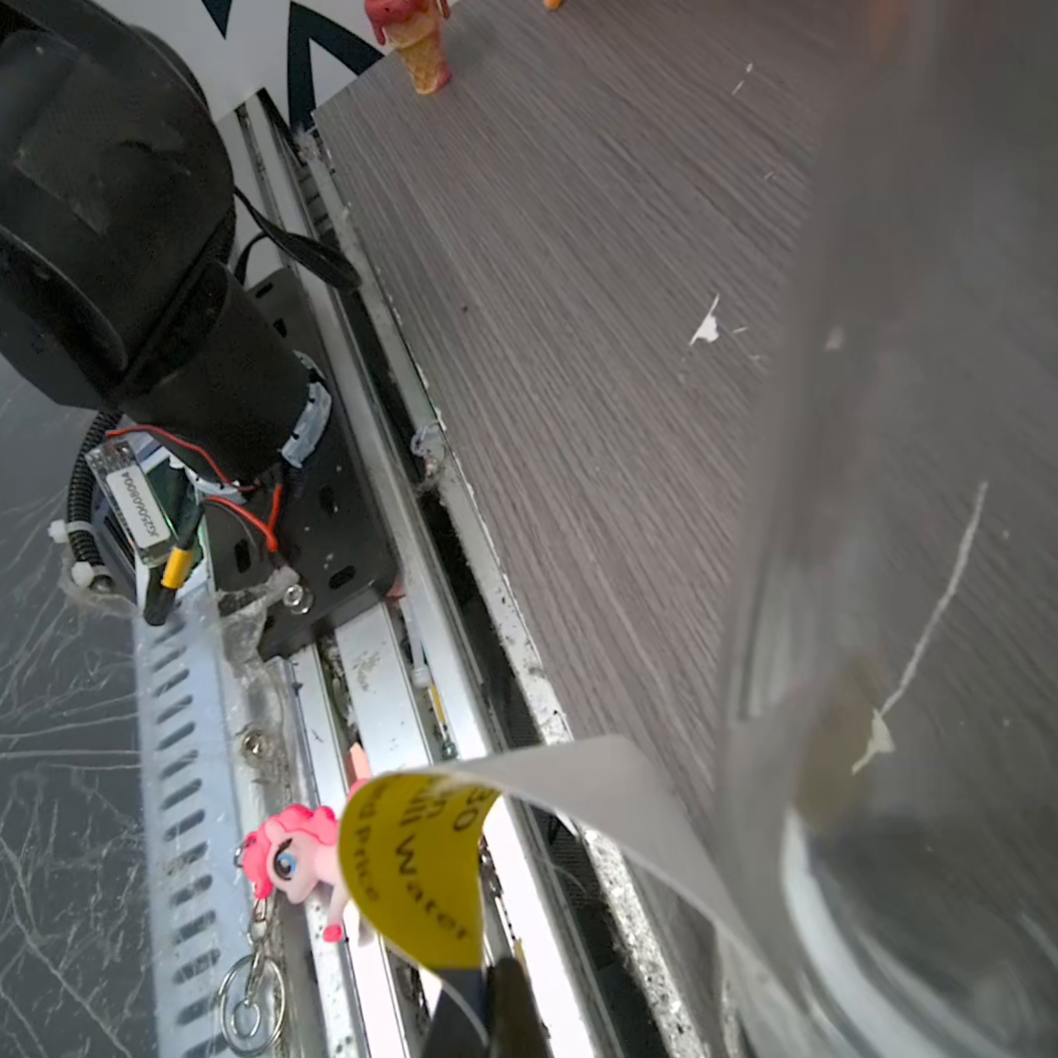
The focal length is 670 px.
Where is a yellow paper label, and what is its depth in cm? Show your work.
Pixel: (410, 826)
Edge pixels: (340, 863), (479, 877)
Span in the image = sqrt((479 - 340)^2 + (877 - 863)^2) = 140 px
Real span ≈ 2.1 cm
Depth = focal length * real span / span in the image = 670 * 2.1 / 140 = 10.1 cm
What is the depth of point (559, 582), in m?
0.21
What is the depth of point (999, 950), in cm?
13.6
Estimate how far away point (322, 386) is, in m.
0.27
